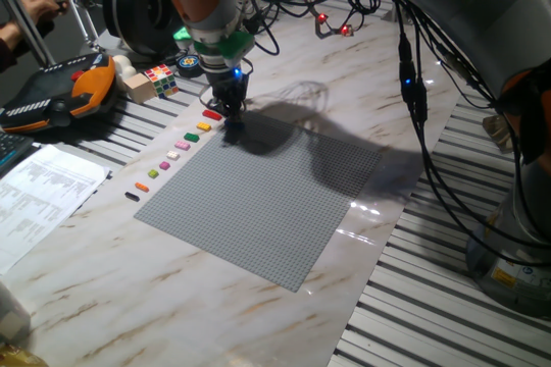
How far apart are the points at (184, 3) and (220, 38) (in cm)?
9.5
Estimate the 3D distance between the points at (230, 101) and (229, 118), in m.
0.065
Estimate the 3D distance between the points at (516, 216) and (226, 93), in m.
0.647
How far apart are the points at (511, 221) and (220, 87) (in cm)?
63.2
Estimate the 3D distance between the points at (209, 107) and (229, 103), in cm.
4.9
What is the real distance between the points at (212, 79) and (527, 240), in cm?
67.4
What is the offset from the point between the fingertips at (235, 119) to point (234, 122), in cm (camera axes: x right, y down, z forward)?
0.0, 0.9, -1.0
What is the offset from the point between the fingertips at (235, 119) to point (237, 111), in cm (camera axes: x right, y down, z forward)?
0.9, -1.7, -1.9
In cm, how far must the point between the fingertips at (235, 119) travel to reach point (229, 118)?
2.7
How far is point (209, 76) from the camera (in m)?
0.977
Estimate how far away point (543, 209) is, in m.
0.663
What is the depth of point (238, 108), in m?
1.090
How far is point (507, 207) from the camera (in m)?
0.702
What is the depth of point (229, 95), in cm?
102.1
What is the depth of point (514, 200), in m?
0.692
